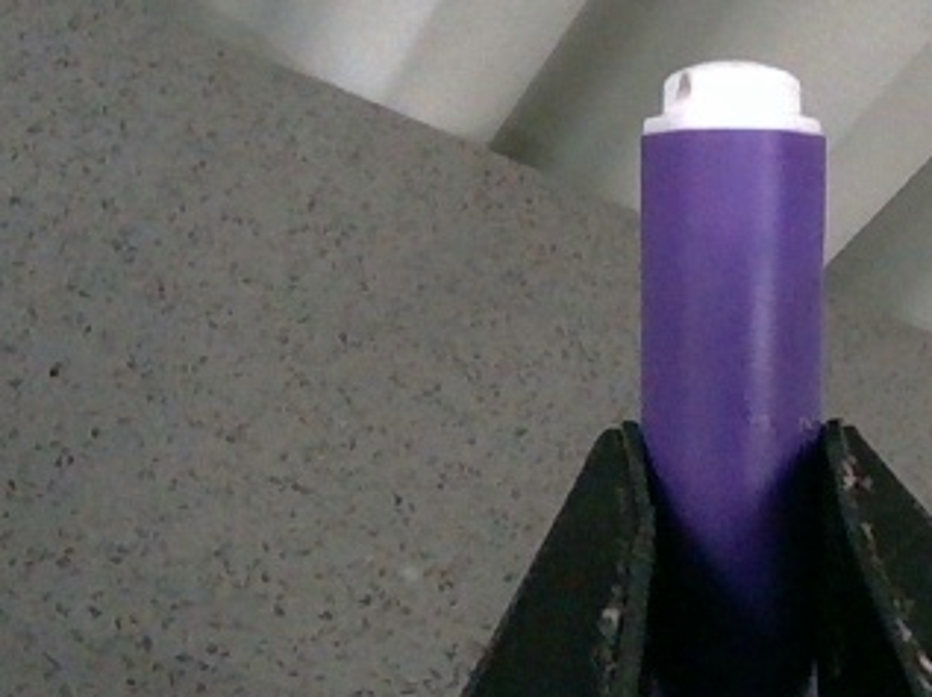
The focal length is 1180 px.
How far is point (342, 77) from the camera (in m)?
0.415
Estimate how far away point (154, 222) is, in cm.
32.2
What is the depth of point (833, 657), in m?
0.083
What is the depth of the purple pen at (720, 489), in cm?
9.3
